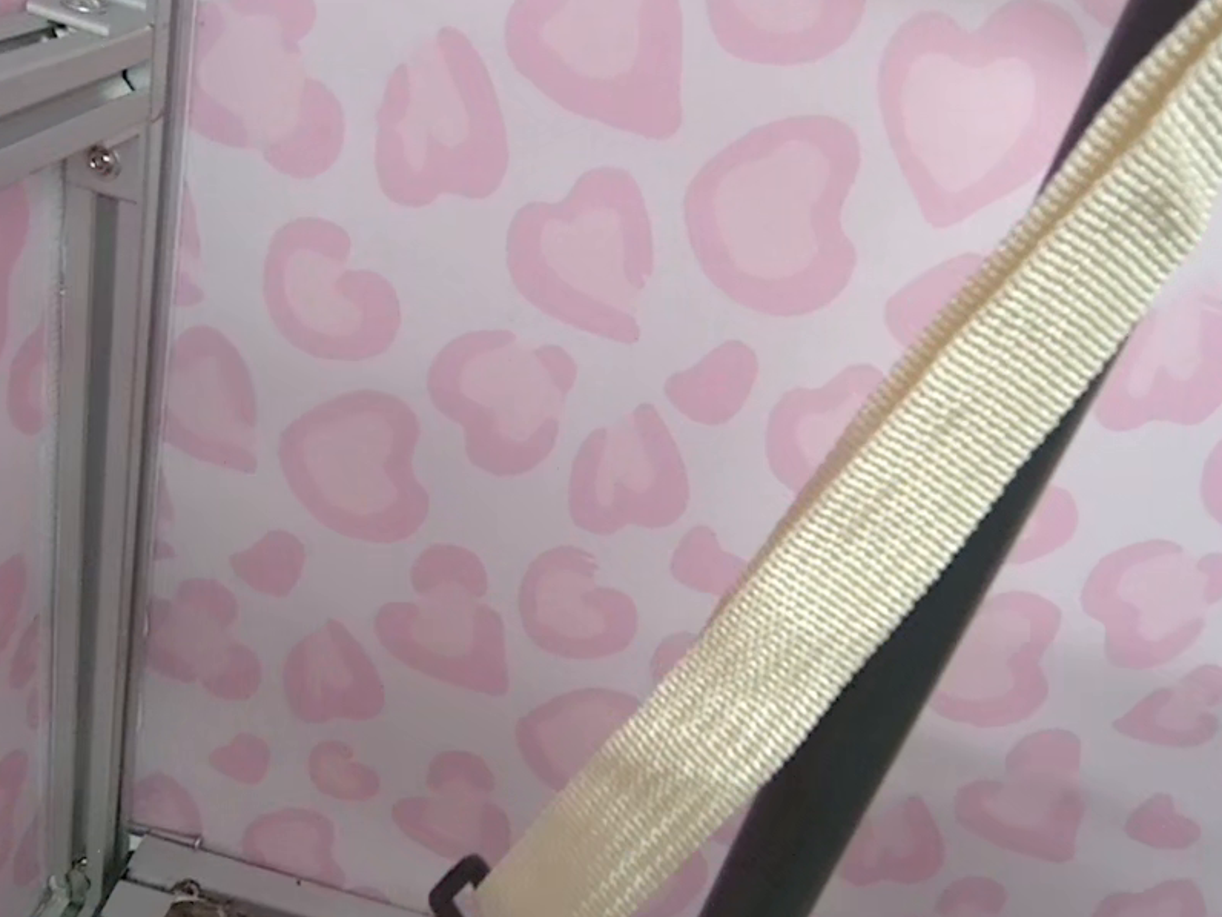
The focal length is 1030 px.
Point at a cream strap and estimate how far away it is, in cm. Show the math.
Location: (986, 383)
Endpoints: (830, 456), (954, 555)
Size in the image = √((954 − 830)² + (555 − 456)²) = 159 px
Physical size ≈ 2.5 cm
Distance = focal length × physical size ÷ size in the image = 1030 × 2.5 ÷ 159 = 16.2 cm
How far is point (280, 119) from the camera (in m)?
0.397
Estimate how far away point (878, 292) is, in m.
0.406
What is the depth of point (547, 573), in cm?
48.1
